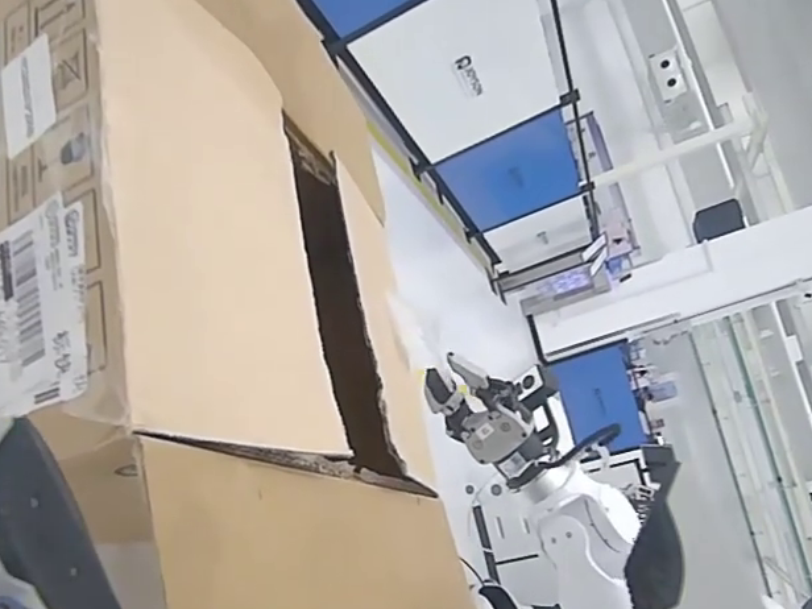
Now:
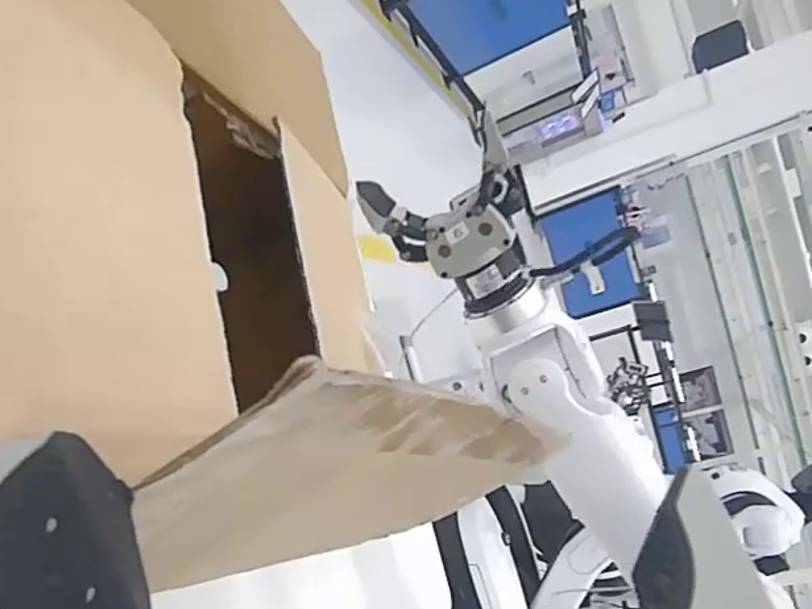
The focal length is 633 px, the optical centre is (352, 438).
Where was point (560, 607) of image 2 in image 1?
out of view
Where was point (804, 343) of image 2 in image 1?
out of view
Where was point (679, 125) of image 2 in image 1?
[682, 287]
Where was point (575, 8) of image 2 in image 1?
[585, 182]
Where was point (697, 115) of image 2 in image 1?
[699, 279]
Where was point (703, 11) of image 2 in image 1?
[702, 190]
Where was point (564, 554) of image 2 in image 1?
out of view
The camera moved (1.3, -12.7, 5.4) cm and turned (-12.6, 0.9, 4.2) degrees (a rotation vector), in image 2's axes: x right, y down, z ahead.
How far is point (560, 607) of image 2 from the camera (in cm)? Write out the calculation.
Same point in image 1: out of view, so can't triangulate
Depth: about 207.0 cm
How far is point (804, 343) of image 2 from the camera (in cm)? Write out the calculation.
Same point in image 1: out of view, so can't triangulate
Depth: about 580.1 cm
